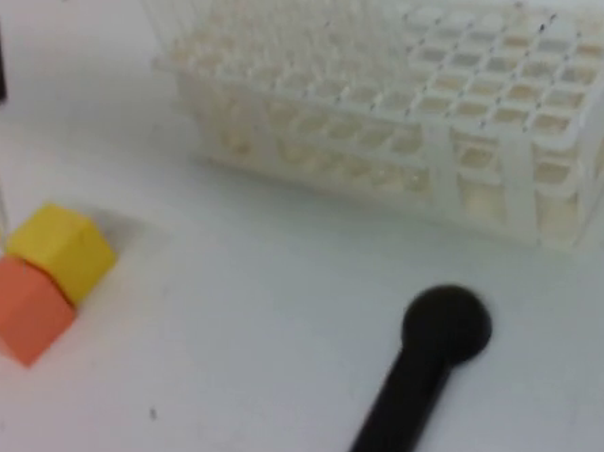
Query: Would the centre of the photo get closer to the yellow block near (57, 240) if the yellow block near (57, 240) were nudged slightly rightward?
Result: Yes.
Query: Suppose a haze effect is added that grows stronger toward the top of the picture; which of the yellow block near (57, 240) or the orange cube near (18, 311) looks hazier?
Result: The yellow block.
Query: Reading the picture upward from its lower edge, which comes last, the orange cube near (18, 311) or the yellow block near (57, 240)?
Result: The yellow block.
